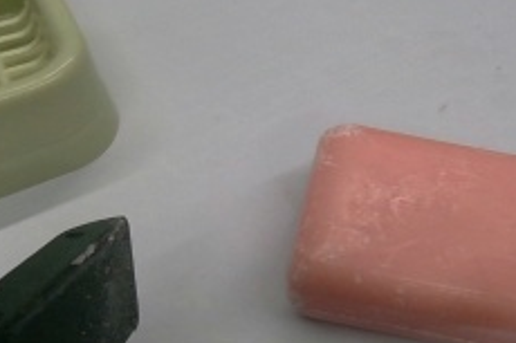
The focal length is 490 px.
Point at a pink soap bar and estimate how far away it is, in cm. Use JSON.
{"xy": [434, 247], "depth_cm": 11.8}
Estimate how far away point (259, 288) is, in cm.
13.8
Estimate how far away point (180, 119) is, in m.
0.17
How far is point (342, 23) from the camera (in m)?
0.21
